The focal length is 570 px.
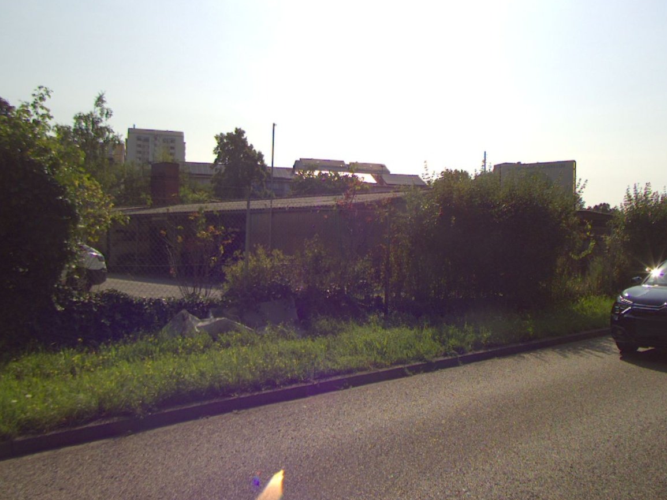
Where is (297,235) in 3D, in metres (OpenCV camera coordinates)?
(-1.28, -0.47, 20.16)

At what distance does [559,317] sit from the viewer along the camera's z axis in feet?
38.5

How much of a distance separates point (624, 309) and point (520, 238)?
149 inches

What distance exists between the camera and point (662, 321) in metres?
8.32

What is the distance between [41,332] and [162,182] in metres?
29.5

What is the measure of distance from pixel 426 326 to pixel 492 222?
347 centimetres

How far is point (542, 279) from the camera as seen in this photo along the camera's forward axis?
12729 mm

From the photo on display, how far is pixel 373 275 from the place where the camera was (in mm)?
10658

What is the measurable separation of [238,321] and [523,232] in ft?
24.7

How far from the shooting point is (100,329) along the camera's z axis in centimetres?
725

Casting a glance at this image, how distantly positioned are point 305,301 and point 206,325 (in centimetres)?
196

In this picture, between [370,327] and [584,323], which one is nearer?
[370,327]

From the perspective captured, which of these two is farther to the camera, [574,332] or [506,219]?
[506,219]

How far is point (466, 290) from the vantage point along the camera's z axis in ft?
39.9

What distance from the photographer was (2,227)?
6599mm

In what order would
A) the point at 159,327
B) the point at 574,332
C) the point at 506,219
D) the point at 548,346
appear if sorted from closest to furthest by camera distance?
the point at 159,327, the point at 548,346, the point at 574,332, the point at 506,219

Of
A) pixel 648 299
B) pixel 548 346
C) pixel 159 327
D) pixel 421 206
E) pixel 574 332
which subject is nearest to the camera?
pixel 159 327

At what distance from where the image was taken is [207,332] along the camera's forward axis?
7582mm

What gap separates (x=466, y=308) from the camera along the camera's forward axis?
12.4 m

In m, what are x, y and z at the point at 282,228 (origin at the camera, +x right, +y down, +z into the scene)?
(-1.83, -0.73, 20.65)

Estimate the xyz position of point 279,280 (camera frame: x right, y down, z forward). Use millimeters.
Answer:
(-876, 473, 9303)

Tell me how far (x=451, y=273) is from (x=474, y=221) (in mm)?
1278
